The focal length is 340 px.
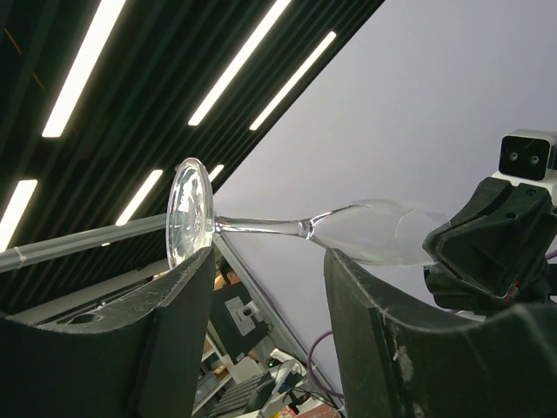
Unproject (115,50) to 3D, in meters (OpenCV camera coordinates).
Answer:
(-0.835, -0.858, 1.783)

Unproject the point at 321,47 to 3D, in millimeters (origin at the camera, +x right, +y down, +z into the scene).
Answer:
(440, -1527, 3137)

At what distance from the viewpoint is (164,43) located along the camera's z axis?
1.921 metres

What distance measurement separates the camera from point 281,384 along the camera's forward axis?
3.003 ft

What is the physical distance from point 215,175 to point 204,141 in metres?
0.808

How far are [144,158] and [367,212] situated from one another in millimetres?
2787

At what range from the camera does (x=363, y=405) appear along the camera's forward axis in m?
0.086

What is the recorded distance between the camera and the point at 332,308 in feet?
0.417

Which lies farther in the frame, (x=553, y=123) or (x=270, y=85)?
(x=270, y=85)

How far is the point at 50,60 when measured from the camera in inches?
66.62

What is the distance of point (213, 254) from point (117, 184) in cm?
291.5

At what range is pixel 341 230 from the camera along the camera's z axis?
0.787ft

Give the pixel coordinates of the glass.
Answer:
(365,232)

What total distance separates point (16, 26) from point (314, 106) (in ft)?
4.898

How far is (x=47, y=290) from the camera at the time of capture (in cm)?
350.1

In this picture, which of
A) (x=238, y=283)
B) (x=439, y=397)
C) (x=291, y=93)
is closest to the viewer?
(x=439, y=397)

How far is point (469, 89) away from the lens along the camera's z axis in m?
0.701
